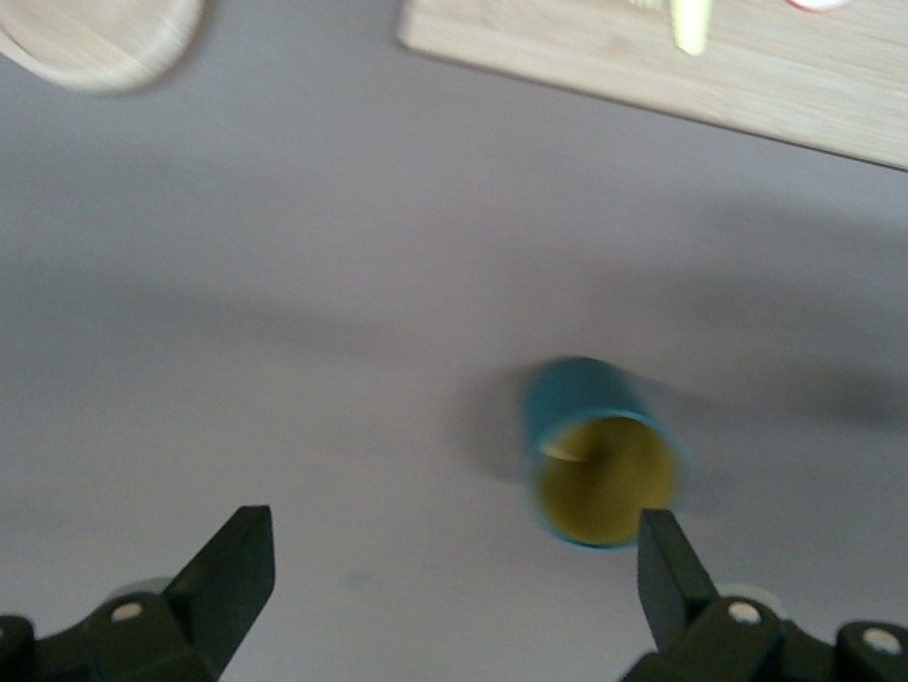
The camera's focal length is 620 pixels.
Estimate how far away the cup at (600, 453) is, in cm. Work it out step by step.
Actual span ≈ 11.8 cm
Edge pixels: (585, 358), (616, 548)
Span in the image = √((616 − 585)² + (548 − 358)²) = 193 px
Distance = focal length × actual span ÷ span in the image = 620 × 11.8 ÷ 193 = 37.9 cm
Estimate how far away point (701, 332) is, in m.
0.408
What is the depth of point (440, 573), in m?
0.447
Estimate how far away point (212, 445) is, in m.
0.422
